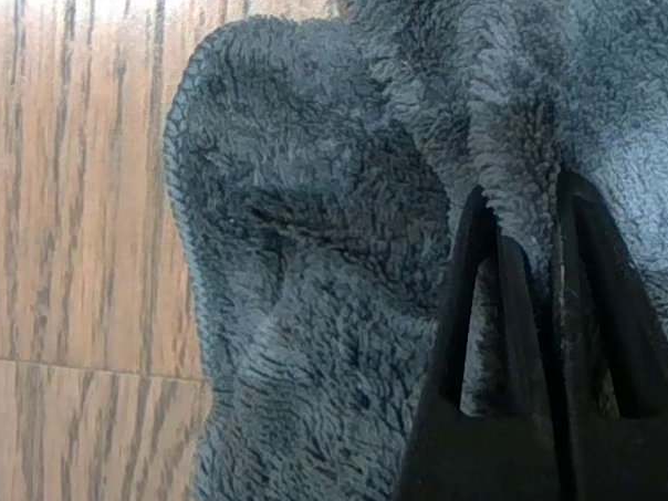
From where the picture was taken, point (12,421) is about 0.19 m away.
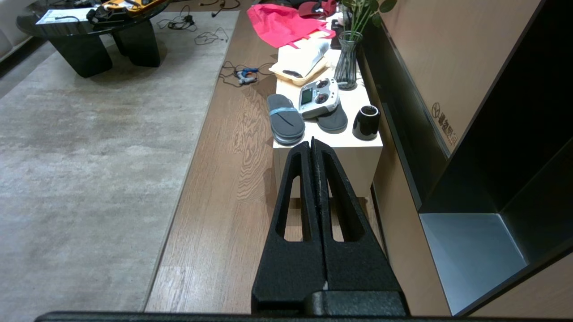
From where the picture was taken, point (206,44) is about 2.38 m away.
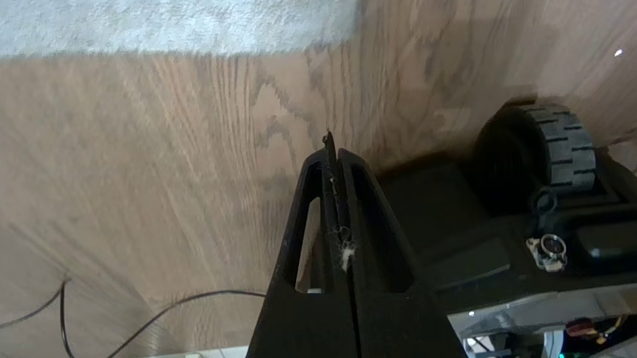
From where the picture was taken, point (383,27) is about 0.42 m away.
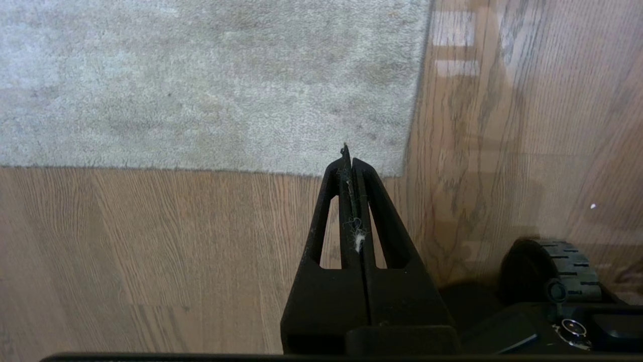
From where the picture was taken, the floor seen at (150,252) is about 0.57 m away.
